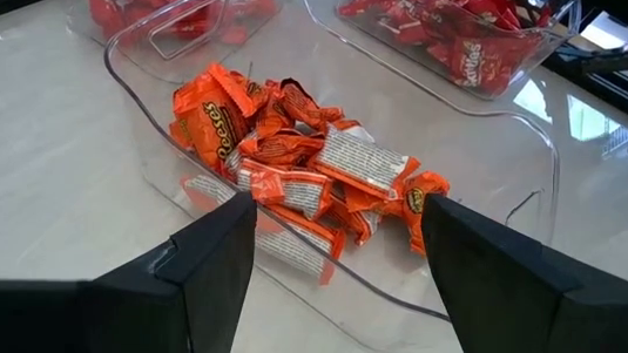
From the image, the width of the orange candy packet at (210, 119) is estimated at 4.1 centimetres.
